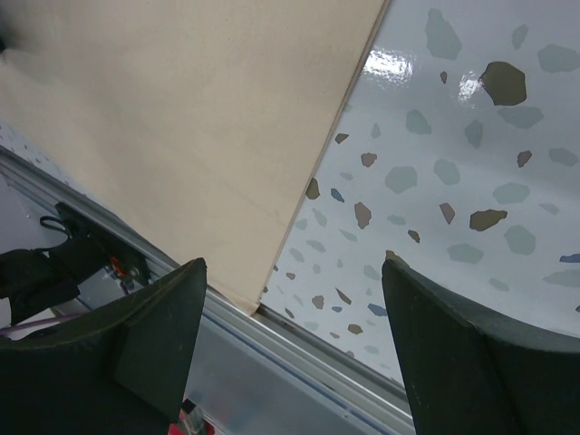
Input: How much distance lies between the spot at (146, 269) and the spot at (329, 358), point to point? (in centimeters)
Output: 29.2 cm
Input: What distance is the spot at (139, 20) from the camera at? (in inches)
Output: 9.6 in
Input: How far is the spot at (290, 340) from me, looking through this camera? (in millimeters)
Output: 393 mm
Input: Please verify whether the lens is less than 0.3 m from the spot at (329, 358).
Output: no
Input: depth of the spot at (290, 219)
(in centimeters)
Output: 27.6 cm
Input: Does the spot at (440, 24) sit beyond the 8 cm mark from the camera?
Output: yes
